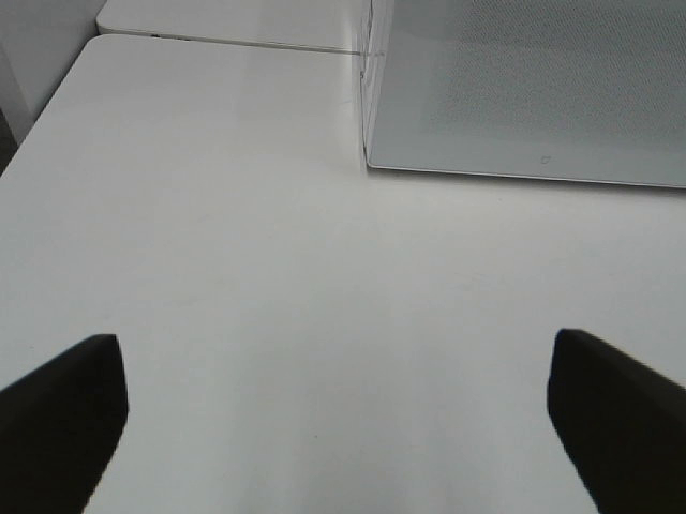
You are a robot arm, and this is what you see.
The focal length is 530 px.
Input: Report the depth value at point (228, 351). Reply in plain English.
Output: Looking through the camera, point (228, 351) is about 39.1 cm away.
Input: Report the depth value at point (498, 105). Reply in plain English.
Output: Looking through the camera, point (498, 105) is about 45.7 cm away.
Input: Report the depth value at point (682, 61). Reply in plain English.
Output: Looking through the camera, point (682, 61) is about 42.2 cm away.
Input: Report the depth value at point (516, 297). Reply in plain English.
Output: Looking through the camera, point (516, 297) is about 43.7 cm away.
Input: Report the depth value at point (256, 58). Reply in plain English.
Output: Looking through the camera, point (256, 58) is about 65.6 cm away.
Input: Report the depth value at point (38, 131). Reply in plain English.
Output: Looking through the camera, point (38, 131) is about 53.8 cm away.
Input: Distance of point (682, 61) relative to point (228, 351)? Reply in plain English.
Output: Straight-line distance, point (228, 351) to point (682, 61): 41.9 cm.
